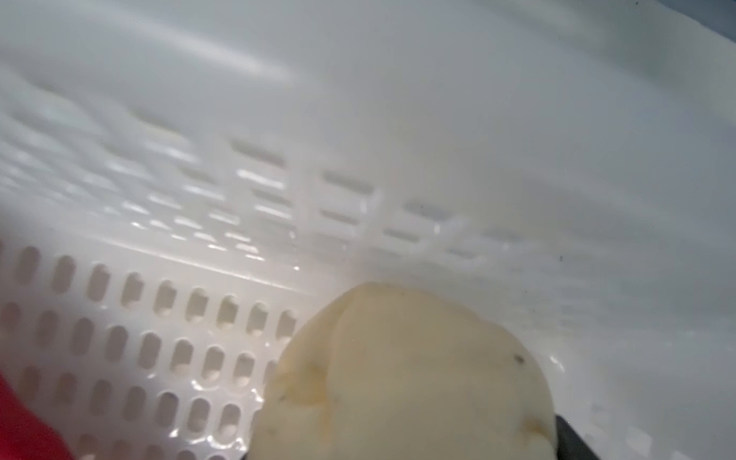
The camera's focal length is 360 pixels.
Question: Tell me the distance from the viewpoint to the surface at x=24, y=241.
Answer: About 111 millimeters.

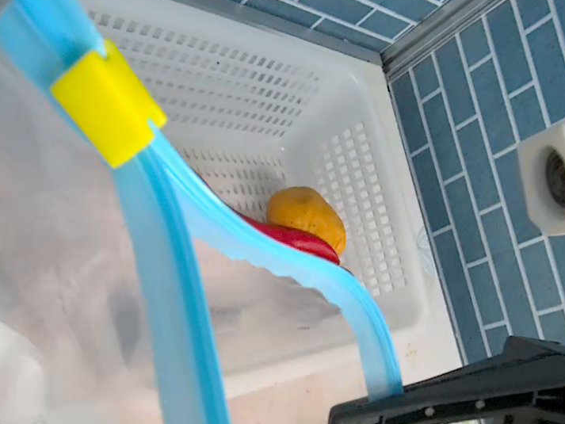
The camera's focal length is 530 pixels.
Question: Tell me the distance from the viewpoint to the surface at x=257, y=156.
Answer: About 593 millimeters.

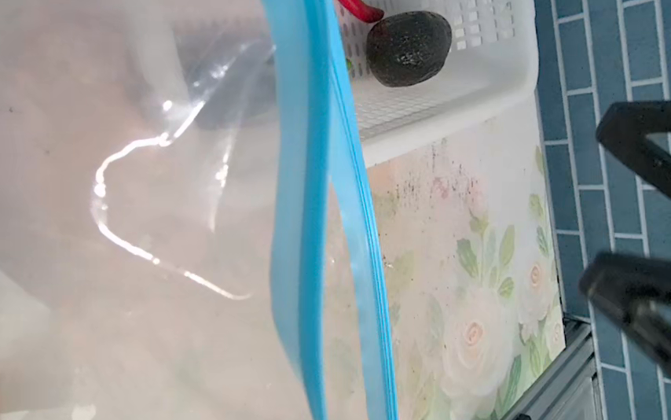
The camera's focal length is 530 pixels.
Question: Tell me the distance from the viewpoint to the surface at x=45, y=138.
Answer: About 279 millimeters.

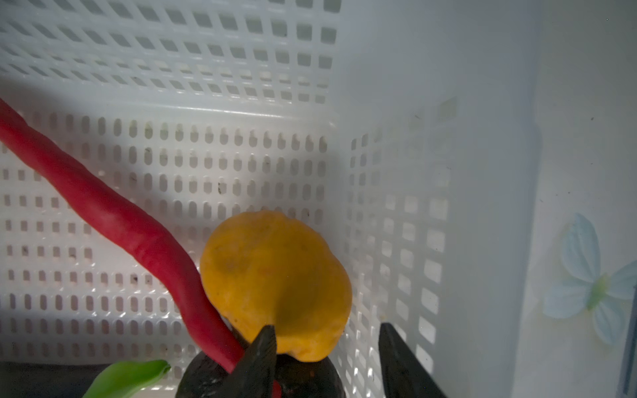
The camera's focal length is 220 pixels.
Question: Tell me the distance from the viewpoint to the surface at x=538, y=102.
Answer: About 177 millimeters.

